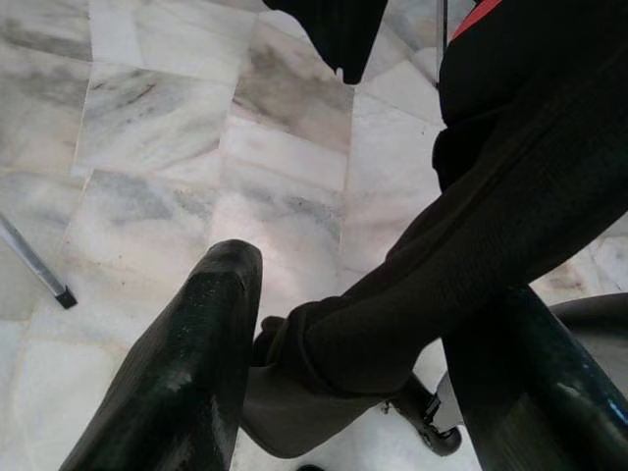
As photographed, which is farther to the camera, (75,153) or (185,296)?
(75,153)

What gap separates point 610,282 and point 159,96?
119.8 centimetres

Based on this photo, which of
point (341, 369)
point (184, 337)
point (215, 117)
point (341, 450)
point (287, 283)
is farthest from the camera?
point (215, 117)

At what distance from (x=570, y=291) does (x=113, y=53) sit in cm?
126.6

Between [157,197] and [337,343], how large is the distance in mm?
849

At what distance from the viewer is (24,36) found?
38.50 inches

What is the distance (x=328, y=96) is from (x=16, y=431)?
0.957 m

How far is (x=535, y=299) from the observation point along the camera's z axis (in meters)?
0.067

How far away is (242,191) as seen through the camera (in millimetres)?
894

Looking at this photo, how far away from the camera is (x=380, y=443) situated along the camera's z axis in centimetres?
70.7

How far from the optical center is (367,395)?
0.089m

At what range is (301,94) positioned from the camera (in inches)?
41.55

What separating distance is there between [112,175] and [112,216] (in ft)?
0.336

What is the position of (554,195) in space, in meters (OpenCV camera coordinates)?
(0.038, -0.006, 0.064)

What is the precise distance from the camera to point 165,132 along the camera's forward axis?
92.6 cm

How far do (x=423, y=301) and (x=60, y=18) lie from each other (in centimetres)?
130.2

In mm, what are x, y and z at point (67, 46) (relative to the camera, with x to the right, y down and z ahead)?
(-624, -467, 987)

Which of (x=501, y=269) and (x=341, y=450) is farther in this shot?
(x=341, y=450)

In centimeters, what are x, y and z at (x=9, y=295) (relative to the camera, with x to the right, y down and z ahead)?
(-55.5, 11.1, 71.3)

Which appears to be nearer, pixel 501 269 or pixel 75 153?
pixel 501 269

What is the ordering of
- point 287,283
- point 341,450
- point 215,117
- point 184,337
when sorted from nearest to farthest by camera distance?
point 184,337
point 341,450
point 287,283
point 215,117

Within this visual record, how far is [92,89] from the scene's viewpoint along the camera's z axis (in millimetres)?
945

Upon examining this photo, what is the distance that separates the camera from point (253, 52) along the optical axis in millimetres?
1090
